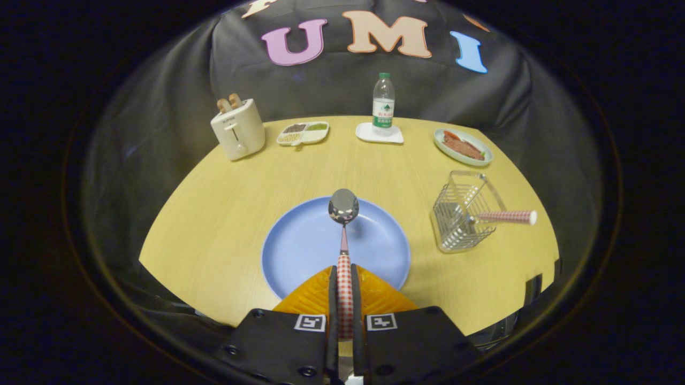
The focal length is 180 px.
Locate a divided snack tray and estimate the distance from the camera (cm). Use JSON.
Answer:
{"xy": [303, 133], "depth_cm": 51.2}

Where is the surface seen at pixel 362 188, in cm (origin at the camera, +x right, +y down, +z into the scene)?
(3.2, -2.5, 34.5)

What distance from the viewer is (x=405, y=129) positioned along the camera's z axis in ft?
1.790

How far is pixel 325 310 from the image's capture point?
7.8 cm

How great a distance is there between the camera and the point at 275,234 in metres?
0.249

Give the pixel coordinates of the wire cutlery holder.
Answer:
(463, 216)

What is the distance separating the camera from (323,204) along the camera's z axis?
29.6 cm

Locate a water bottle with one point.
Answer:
(383, 104)

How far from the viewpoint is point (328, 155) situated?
1.432 ft

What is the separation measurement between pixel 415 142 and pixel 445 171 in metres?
0.161

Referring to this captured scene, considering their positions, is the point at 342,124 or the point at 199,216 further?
the point at 342,124

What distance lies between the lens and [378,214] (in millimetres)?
271

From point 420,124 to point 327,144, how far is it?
0.395 m

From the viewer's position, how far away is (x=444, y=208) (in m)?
0.242

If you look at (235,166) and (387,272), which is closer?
(387,272)

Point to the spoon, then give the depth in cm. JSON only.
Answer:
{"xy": [343, 219], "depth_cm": 19.3}

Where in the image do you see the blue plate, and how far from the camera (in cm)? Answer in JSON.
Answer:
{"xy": [299, 246], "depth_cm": 25.1}

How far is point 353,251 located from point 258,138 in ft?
1.495

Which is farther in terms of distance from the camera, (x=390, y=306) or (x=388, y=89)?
(x=388, y=89)

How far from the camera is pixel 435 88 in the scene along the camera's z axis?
518mm

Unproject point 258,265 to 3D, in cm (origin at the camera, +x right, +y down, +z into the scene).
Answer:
(-14.0, 12.0, 23.5)

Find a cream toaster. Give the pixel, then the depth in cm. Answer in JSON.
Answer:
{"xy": [237, 130], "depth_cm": 38.2}

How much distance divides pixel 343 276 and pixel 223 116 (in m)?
0.513
